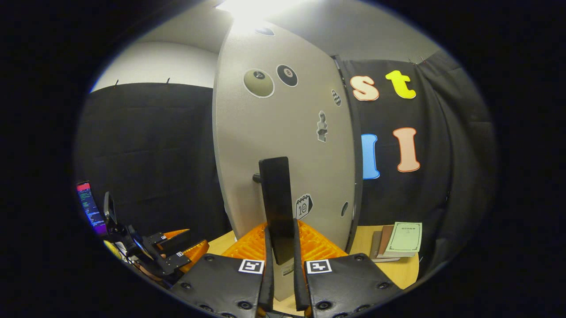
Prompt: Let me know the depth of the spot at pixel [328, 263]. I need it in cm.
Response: 6.0 centimeters, roughly.

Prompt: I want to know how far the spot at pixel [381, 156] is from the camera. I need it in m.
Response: 0.630 meters from the camera.

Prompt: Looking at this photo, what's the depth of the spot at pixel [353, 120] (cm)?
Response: That's 30.2 centimeters.

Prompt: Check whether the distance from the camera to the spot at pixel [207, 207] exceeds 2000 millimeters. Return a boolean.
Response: False

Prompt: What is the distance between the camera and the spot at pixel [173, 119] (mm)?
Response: 599 millimeters.

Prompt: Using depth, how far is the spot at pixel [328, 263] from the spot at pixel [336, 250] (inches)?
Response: About 0.9 inches apart.

